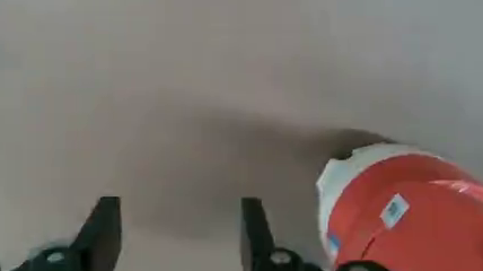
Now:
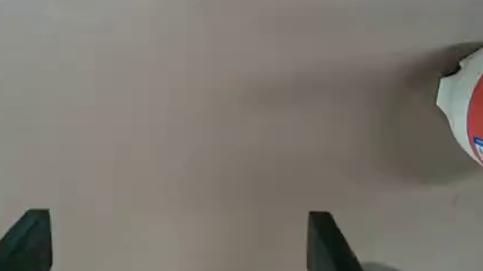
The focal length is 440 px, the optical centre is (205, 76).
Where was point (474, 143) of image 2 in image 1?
[329, 237]
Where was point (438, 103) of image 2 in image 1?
[318, 182]
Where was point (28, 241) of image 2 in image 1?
on the gripper
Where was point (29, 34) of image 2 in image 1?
out of view
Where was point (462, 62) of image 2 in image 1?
[355, 151]
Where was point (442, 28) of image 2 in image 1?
[350, 108]
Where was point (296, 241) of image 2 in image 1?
[123, 269]
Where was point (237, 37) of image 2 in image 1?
[137, 35]
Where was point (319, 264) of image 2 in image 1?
on the gripper
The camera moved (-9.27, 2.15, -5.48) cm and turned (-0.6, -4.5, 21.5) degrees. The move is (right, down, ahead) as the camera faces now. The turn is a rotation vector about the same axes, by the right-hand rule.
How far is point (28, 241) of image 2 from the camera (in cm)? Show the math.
Match in image 1: it moves with the camera, so can't triangulate
Depth by eye ≈ 12.5 cm
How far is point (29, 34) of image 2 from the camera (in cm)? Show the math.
Match in image 1: out of view, so can't triangulate
Depth by eye ≈ 55.7 cm
